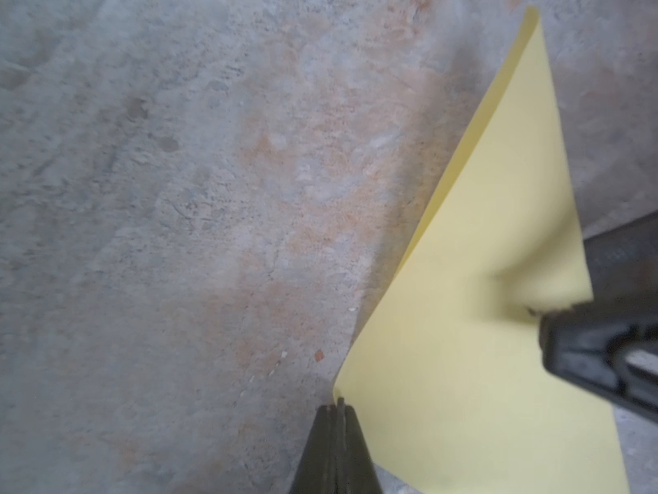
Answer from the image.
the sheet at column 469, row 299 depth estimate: 3.5 inches
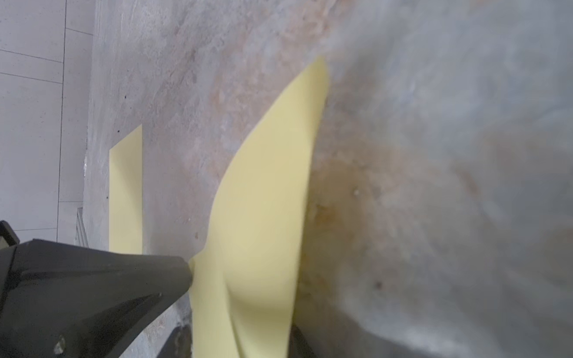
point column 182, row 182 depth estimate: 6.8 inches
